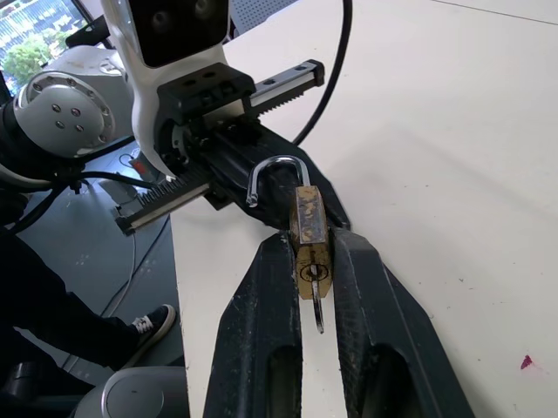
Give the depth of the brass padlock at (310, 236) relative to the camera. 0.092 m
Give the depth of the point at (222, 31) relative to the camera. 0.148 m
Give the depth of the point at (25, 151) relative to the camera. 0.248 m
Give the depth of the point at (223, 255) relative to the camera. 0.277 m
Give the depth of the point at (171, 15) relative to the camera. 0.132 m
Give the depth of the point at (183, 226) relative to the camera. 0.319 m
